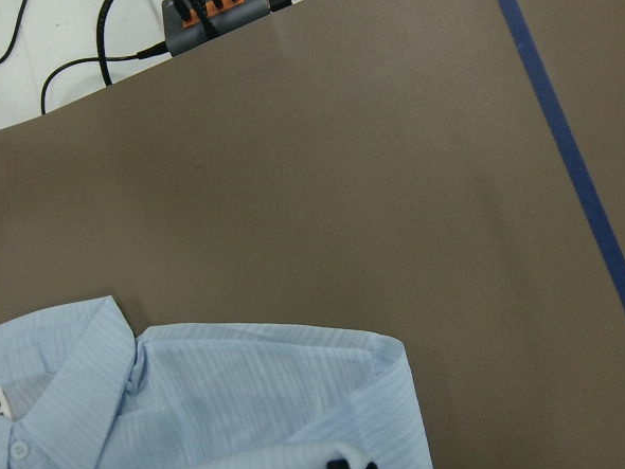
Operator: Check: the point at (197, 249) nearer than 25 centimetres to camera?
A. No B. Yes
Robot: A
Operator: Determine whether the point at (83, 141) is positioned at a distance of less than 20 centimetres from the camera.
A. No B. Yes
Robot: A
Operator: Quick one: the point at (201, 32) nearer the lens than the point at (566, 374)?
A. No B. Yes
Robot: A
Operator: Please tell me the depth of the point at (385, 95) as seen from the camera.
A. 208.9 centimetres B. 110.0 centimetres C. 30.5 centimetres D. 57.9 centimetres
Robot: C
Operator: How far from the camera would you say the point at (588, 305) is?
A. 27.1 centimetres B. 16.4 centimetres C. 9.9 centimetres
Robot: A
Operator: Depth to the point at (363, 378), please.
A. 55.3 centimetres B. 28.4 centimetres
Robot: B
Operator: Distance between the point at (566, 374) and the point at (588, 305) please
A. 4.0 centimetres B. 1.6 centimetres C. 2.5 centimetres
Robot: A
